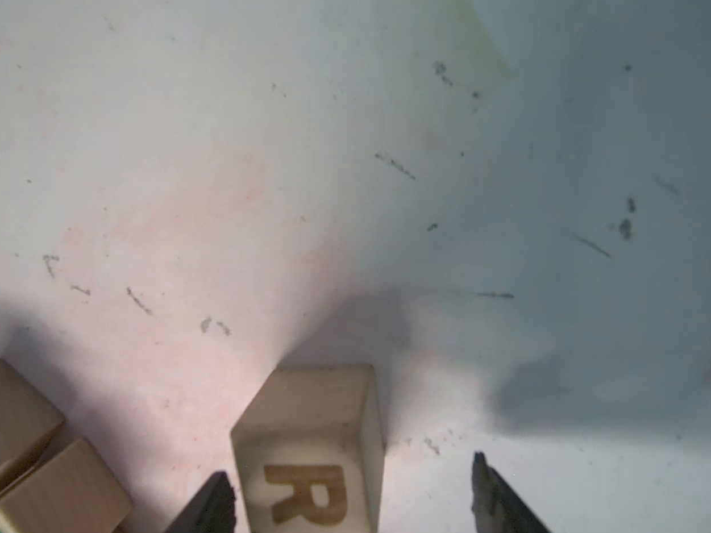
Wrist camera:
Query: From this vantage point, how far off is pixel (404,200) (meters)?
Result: approximately 0.097m
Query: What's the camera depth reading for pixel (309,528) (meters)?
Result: approximately 0.089m
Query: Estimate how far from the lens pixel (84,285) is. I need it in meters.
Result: approximately 0.116m
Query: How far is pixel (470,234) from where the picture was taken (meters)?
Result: approximately 0.097m
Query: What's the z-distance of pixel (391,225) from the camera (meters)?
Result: approximately 0.099m
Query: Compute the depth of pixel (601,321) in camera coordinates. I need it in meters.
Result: approximately 0.097m
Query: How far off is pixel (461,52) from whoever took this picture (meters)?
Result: approximately 0.089m
